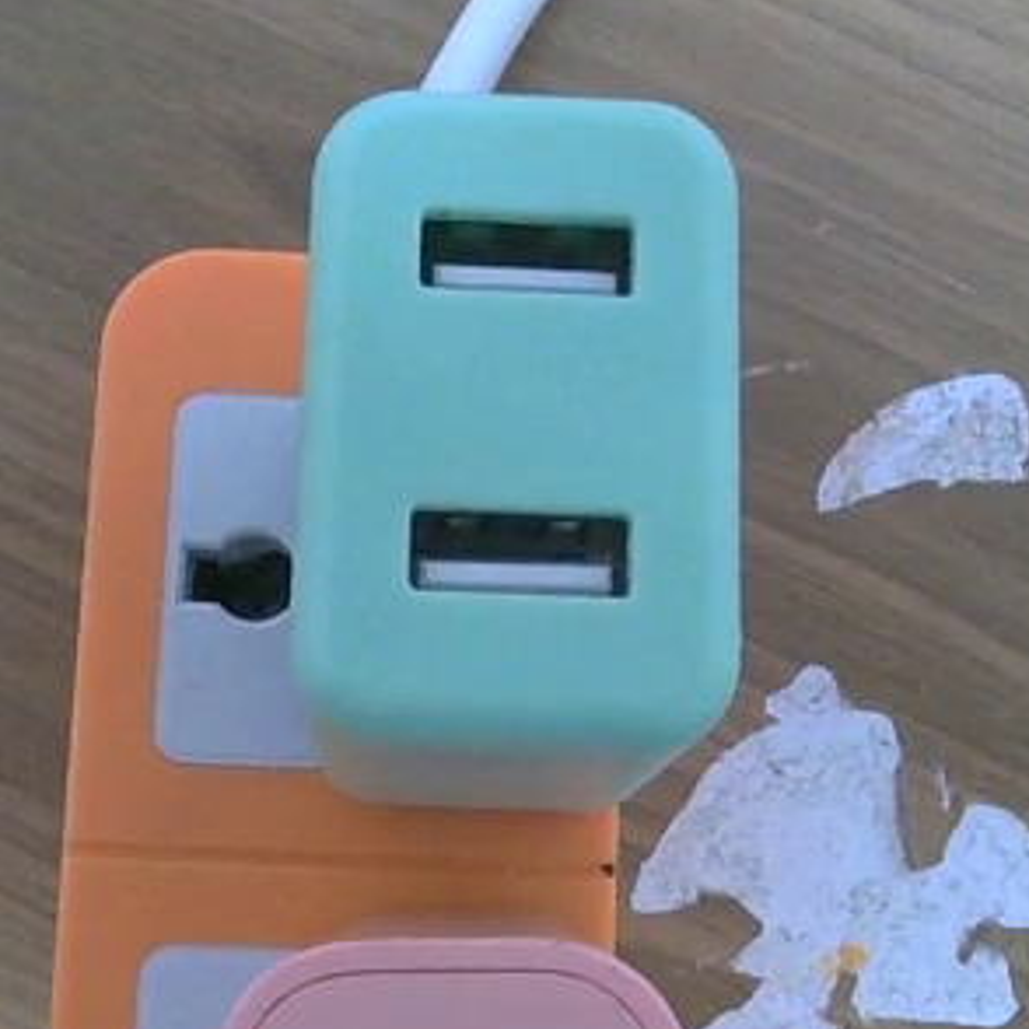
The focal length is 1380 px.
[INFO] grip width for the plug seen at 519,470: 2.5 cm
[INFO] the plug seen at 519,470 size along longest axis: 4.4 cm
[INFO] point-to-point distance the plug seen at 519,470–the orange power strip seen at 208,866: 3.7 cm
